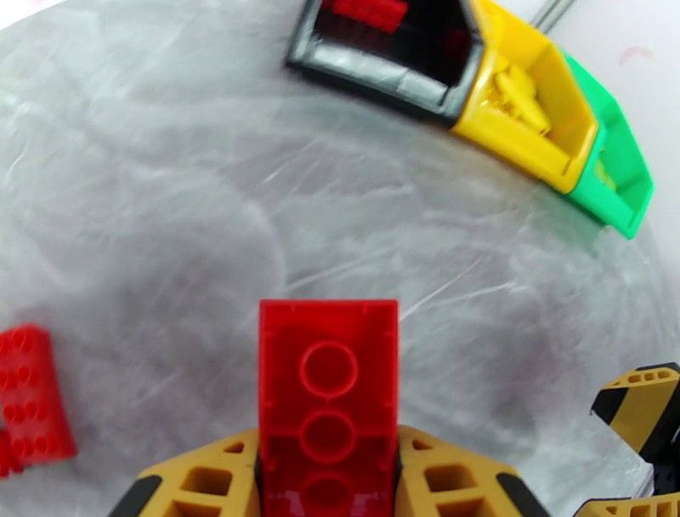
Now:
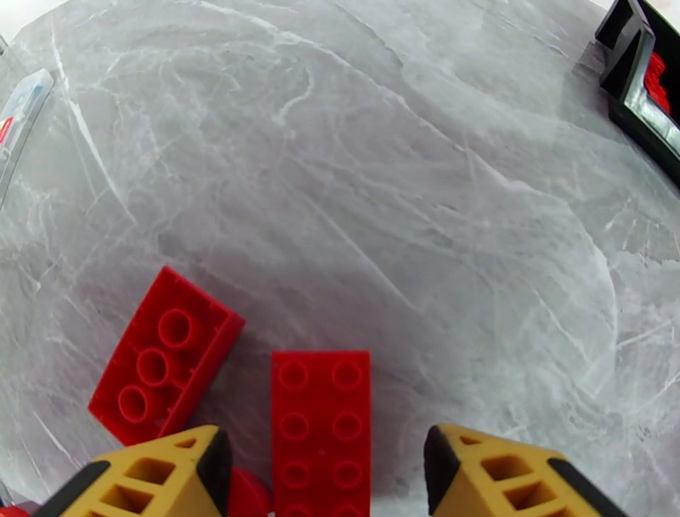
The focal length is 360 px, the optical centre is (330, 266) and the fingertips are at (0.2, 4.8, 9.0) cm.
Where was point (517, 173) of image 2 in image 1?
[163, 161]
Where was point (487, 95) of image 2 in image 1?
[152, 104]
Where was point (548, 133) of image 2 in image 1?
[208, 115]
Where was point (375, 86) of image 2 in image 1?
[65, 131]
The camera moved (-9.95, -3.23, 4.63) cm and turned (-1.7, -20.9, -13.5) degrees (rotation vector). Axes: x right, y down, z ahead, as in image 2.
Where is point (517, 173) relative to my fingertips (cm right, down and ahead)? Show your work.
Same point in image 1: (163, 161)
Lens distortion: too large to triangulate
Estimated depth: about 15.1 cm
Right of the camera: about 9.0 cm
Down from the camera: about -4.5 cm
Offset = (right, down, depth) - fingertips = (9.0, -4.5, 15.1) - (0.2, 4.8, 9.0) = (8.8, -9.3, 6.1) cm
Between the fingers? no
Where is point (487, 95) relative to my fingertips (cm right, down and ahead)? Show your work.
Same point in image 1: (152, 104)
Lens distortion: too large to triangulate
Estimated depth: about 16.4 cm
Right of the camera: about 8.6 cm
Down from the camera: about -9.3 cm
Offset = (right, down, depth) - fingertips = (8.6, -9.3, 16.4) - (0.2, 4.8, 9.0) = (8.4, -14.1, 7.4) cm
Between the fingers? no
